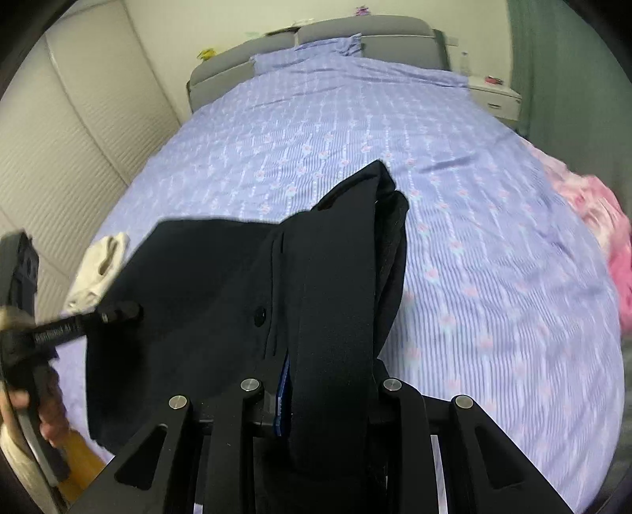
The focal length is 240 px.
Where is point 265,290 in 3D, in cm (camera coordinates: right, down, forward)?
(-3.8, 1.3, 17.1)

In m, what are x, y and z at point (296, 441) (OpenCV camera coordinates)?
(-0.007, 0.055, 0.065)

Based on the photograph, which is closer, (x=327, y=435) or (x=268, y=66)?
(x=327, y=435)

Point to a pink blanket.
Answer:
(608,245)

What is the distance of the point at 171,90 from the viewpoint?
1489mm

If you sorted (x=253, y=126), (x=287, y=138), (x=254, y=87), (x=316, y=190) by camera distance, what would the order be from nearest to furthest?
1. (x=316, y=190)
2. (x=287, y=138)
3. (x=253, y=126)
4. (x=254, y=87)

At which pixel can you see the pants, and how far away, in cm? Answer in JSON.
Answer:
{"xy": [221, 276], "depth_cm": 19.6}

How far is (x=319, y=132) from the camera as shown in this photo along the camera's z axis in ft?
2.020

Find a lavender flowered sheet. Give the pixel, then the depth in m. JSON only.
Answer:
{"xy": [434, 158], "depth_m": 0.444}

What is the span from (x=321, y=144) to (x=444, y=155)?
0.309 metres

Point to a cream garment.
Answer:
(98, 269)

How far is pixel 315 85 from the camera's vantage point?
911 mm

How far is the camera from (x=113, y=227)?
2.238ft

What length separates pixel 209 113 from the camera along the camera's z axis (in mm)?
1145

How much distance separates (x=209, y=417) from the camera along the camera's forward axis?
0.208ft

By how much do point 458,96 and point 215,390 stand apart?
1.211m

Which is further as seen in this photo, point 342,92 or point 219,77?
point 219,77

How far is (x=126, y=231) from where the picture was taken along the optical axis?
0.613 metres

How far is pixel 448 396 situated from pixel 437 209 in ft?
0.968

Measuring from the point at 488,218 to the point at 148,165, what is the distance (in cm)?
144.4

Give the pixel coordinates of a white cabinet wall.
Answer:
(59, 158)

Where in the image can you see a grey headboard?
(382, 26)

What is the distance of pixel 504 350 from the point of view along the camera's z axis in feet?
0.758
